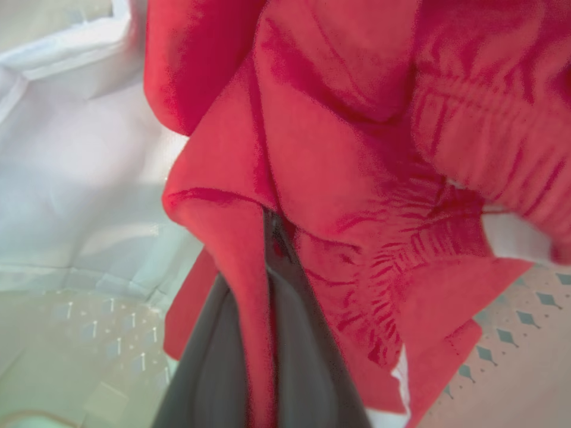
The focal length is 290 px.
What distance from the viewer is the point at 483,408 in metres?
0.138

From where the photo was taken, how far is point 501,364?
0.143 meters

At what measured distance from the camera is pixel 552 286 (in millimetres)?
146

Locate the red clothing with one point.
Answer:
(348, 148)

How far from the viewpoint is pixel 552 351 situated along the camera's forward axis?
133 mm

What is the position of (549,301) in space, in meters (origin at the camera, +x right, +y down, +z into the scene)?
(0.123, 0.041, 0.144)

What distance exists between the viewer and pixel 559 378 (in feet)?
0.412

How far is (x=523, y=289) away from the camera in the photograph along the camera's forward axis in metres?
0.154

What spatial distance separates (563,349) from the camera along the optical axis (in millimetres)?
131

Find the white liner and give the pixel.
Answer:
(51, 178)

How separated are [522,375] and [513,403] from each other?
0.50 inches

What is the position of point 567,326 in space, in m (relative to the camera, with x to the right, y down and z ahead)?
(0.123, 0.049, 0.134)

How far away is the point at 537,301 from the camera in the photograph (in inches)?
5.79
